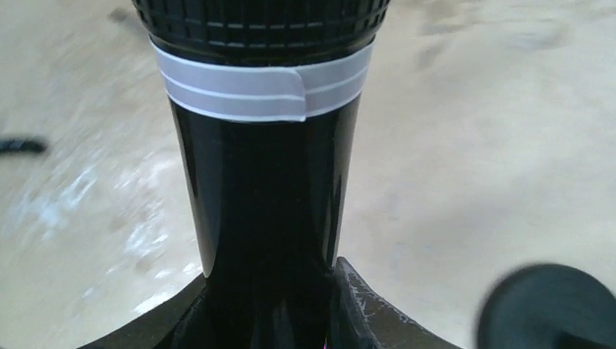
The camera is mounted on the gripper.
depth of point column 244, row 212: 3.3 inches
Euclidean point column 435, row 136–point column 397, row 303: 5.1 inches
point column 584, row 14 camera range: 13.7 inches
3D dist point column 510, row 229 to point column 34, row 218: 14.0 inches
measured depth of point column 510, row 229: 12.4 inches
